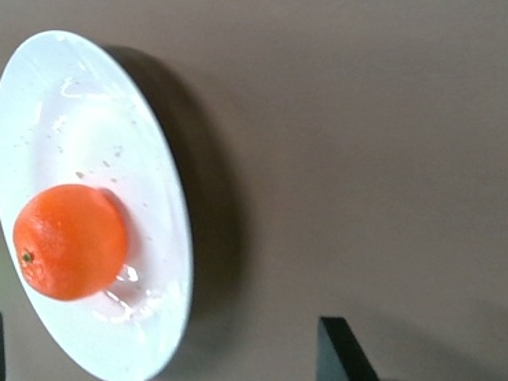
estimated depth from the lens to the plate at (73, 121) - 363 mm
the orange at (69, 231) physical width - 68 mm
